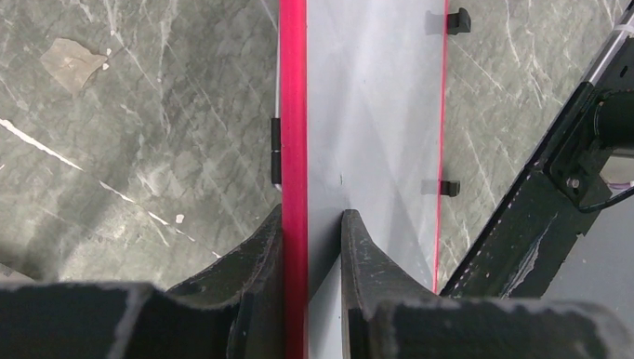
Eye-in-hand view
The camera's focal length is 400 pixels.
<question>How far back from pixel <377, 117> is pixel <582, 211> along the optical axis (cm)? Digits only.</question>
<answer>28.2</answer>
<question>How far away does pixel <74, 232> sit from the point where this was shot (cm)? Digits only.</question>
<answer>29.4</answer>
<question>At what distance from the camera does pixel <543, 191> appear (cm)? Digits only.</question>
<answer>43.1</answer>
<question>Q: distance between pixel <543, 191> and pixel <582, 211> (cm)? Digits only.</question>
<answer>6.9</answer>
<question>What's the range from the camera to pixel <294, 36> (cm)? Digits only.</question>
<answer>10.5</answer>
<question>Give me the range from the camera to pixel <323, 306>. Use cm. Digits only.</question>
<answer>12.8</answer>
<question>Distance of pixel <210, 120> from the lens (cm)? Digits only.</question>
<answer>31.1</answer>
